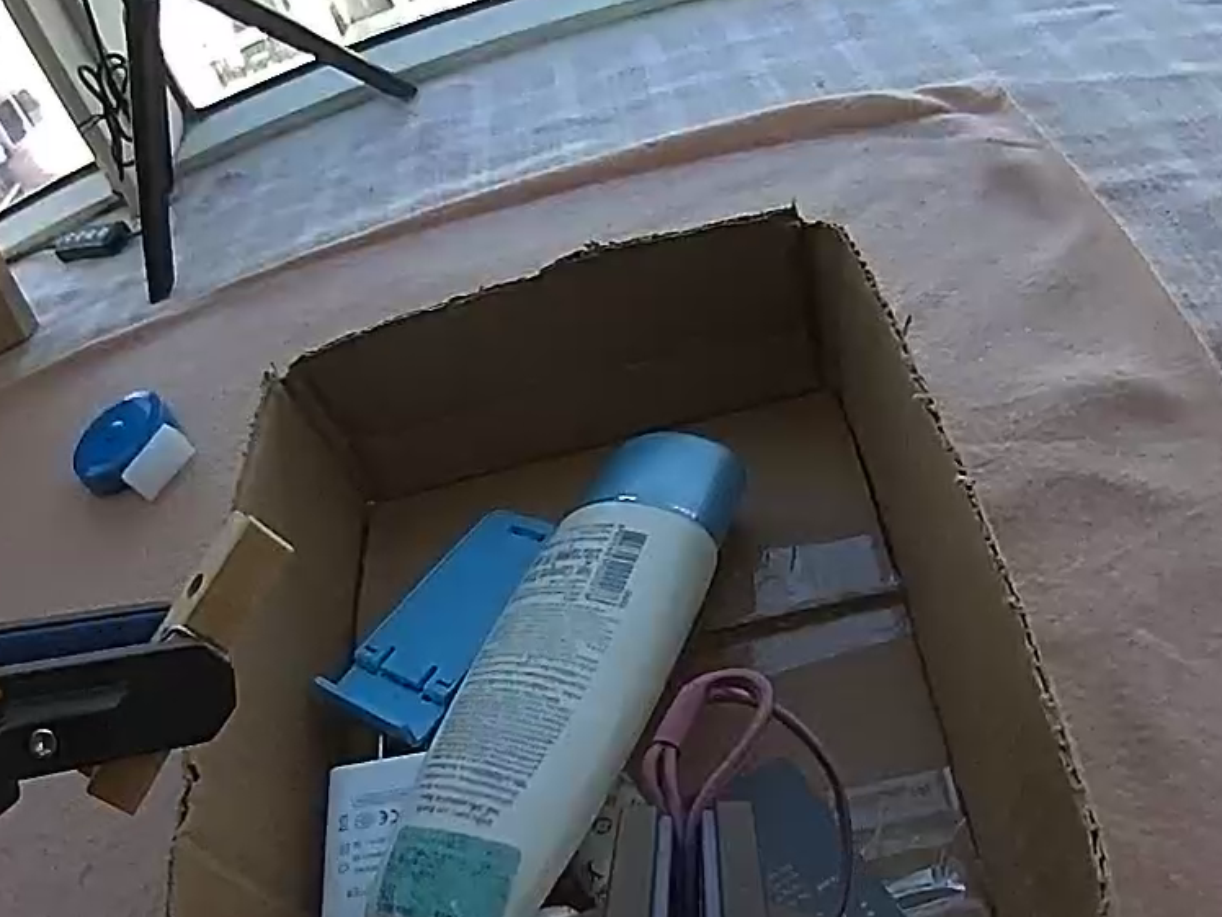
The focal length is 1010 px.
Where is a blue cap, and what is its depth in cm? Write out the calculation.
Location: (682, 476)
Endpoints: (606, 461), (737, 497)
Span in pixels = √((737 - 606)² + (497 - 461)²) = 136 px
Physical span ≈ 3.6 cm
Depth = focal length · physical span / span in pixels = 1010 · 3.6 / 136 = 26.7 cm
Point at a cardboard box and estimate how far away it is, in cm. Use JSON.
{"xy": [755, 335], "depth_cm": 29.1}
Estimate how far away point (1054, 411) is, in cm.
28.3
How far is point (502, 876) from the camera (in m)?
0.19
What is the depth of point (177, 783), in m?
0.28
